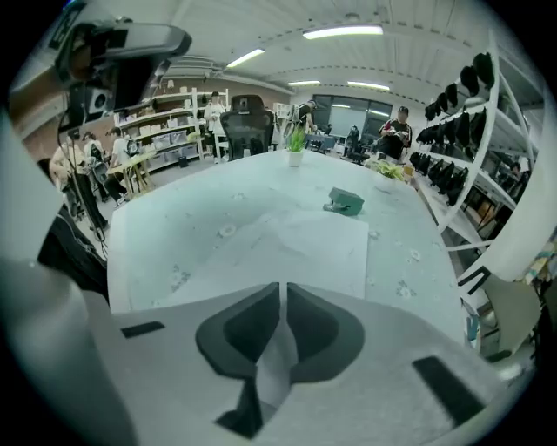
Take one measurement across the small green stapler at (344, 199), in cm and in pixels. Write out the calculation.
Physical size ≈ 3.7 cm
Edges: (341, 213), (347, 190)
Apparent size = sqrt((347 - 341)^2 + (213 - 190)^2) = 24 px
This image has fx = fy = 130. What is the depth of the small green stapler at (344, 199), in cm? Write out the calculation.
Depth = focal length * physical size / apparent size = 130 * 3.7 / 24 = 20.0 cm
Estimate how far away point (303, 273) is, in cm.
12.3
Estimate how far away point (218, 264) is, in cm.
12.6
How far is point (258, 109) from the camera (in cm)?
96.8
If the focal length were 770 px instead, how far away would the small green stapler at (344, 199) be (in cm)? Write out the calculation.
Depth = focal length * physical size / apparent size = 770 * 3.7 / 24 = 118.7 cm
